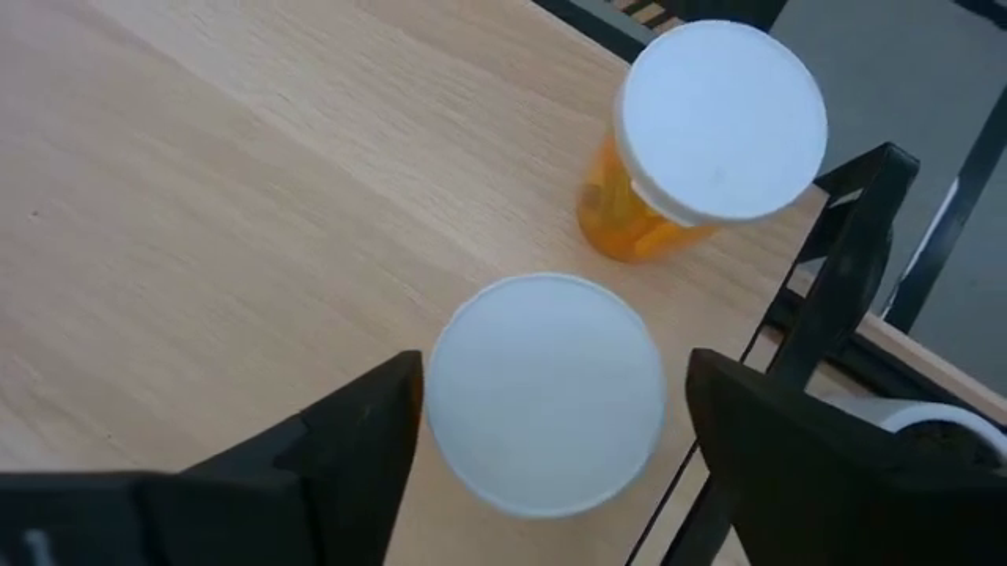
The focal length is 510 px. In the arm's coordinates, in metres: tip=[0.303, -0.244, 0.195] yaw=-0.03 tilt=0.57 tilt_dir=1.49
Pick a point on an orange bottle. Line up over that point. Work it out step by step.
Orange bottle: at (542, 392)
Where the gripper would land: (557, 371)
Error right in the picture: about -0.005 m
Error up in the picture: about -0.005 m
Picture right, in the arm's axes = (cos(yaw), sin(yaw)) = (cos(-0.03), sin(-0.03)) = (1.000, -0.030)
Picture up, in the arm's axes = (-sin(yaw), cos(yaw)) = (0.030, 1.000)
Move = error right * picture right + error up * picture up = -0.005 * (1.000, -0.030) + (-0.005) * (0.030, 1.000) = (-0.005, -0.005) m
Goal = tip + move = (0.303, -0.244) + (-0.005, -0.005) = (0.298, -0.249) m
Length of the move = sqrt((-0.005)^2 + (-0.005)^2) = 0.007 m
Lined up already (within 0.02 m)? 0.007 < 0.02, so yes
